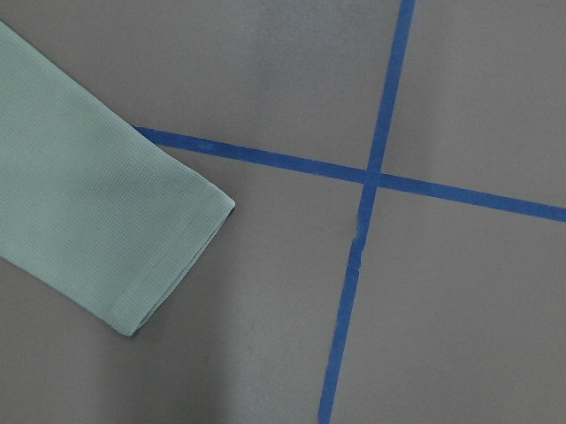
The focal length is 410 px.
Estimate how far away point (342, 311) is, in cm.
30.3
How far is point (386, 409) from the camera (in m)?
0.309
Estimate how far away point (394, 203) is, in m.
0.298
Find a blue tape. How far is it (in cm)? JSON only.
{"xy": [160, 137], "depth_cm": 29.2}
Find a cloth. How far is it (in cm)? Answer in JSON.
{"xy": [107, 218], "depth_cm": 29.6}
